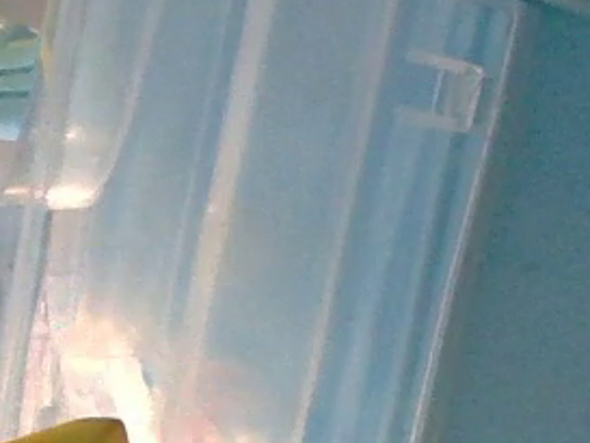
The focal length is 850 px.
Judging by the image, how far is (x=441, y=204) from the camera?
0.409 feet

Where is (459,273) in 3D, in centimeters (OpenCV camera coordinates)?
(2.5, 0.8, 12.9)

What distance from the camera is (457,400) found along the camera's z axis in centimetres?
13.7

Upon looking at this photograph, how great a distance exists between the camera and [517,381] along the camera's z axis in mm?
145

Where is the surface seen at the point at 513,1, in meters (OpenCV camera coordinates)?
(0.031, -0.032, 0.117)

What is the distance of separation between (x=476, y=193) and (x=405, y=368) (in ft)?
0.094

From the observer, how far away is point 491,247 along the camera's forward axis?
131 mm

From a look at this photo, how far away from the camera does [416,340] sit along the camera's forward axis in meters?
0.129

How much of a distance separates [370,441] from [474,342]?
23 millimetres

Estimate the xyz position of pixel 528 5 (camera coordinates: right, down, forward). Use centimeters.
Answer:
(3.4, -3.1, 11.9)

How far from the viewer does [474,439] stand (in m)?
0.143

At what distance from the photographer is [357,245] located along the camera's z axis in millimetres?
123

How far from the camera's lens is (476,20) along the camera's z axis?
117 mm

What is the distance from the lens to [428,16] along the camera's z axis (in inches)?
4.57
